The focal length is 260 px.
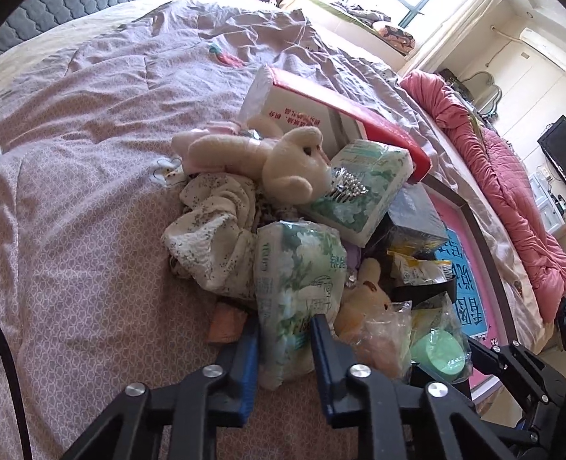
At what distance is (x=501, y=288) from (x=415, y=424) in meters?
0.385

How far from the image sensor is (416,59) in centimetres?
221.7

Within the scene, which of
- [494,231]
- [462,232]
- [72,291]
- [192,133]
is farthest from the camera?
[494,231]

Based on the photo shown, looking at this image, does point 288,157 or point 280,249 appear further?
point 288,157

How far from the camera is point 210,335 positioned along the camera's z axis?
12.1 cm

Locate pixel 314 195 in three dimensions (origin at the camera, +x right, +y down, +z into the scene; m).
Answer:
(0.016, -0.017, 0.127)

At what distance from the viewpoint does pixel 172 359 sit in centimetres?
10.7

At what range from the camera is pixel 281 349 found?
0.338 ft

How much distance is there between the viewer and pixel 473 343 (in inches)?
5.40

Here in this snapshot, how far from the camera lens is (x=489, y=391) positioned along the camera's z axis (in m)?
0.162

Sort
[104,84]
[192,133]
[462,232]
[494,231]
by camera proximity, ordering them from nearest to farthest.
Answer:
1. [192,133]
2. [104,84]
3. [462,232]
4. [494,231]

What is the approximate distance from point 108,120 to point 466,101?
3387 millimetres

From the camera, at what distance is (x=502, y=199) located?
26.37 inches

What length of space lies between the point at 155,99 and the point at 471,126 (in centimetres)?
121.0

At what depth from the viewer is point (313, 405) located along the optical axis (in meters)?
0.125

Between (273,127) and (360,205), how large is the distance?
77mm

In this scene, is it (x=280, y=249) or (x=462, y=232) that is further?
(x=462, y=232)

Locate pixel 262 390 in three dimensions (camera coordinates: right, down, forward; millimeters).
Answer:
(-11, 85, 118)

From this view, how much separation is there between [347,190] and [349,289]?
68 millimetres

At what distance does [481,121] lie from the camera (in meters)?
2.020

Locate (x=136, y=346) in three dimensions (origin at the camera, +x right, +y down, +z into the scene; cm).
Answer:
(-7.2, 5.4, 10.1)

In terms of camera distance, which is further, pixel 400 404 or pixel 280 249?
pixel 280 249

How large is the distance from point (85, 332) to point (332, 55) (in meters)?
0.880
